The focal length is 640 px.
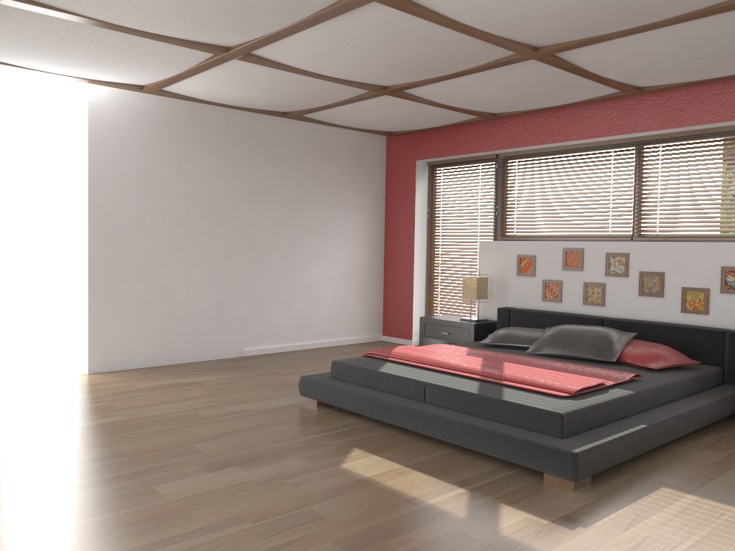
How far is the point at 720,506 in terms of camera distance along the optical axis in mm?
2812

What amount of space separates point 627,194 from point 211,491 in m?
4.33

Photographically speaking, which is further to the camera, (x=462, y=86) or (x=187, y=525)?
(x=462, y=86)

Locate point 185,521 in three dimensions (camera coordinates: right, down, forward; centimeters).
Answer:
(-73, 99, 256)

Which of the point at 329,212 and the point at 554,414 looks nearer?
the point at 554,414

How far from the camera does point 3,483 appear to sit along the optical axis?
9.58 feet

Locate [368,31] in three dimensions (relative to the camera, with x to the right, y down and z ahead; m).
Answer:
(0.01, -1.40, 3.64)

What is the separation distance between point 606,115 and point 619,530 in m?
3.92

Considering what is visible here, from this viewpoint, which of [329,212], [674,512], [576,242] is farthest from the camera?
[329,212]

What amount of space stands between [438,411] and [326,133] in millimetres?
4136

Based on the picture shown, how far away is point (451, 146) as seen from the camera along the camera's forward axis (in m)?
6.79

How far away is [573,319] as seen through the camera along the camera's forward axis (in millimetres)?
5423

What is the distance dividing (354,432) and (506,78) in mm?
2710

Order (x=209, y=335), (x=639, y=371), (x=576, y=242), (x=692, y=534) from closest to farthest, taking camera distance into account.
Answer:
(x=692, y=534), (x=639, y=371), (x=576, y=242), (x=209, y=335)

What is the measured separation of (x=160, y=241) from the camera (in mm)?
5754

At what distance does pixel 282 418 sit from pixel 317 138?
3.66m

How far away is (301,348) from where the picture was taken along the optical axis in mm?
6821

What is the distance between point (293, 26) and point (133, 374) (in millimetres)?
3287

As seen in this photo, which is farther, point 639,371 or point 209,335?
point 209,335

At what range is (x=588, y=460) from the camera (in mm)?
2981

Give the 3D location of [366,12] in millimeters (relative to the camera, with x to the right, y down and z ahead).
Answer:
(-6, -1414, 3420)

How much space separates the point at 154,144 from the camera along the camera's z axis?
5.68m

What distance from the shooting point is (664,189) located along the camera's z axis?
17.3ft
